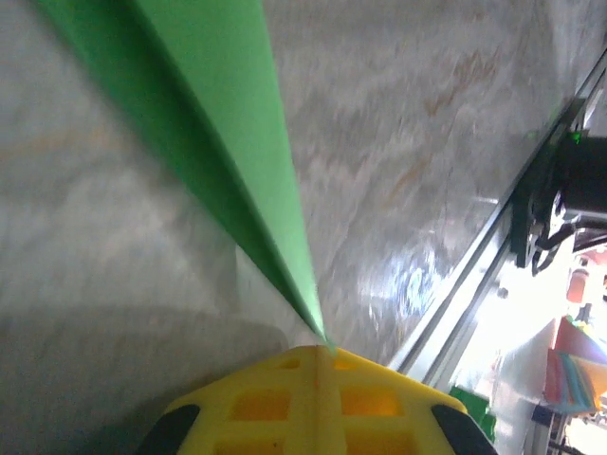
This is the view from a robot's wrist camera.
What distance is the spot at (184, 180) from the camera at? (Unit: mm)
Roughly 63 mm.
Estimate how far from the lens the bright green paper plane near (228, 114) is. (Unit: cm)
Depth: 6.0 cm.
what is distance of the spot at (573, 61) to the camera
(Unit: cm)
About 31.4 cm from the camera.
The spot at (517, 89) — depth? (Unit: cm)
Somewhere near 20.5 cm.
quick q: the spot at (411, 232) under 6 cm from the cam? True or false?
False
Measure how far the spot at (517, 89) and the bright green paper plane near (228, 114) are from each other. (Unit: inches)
8.0 in or so.
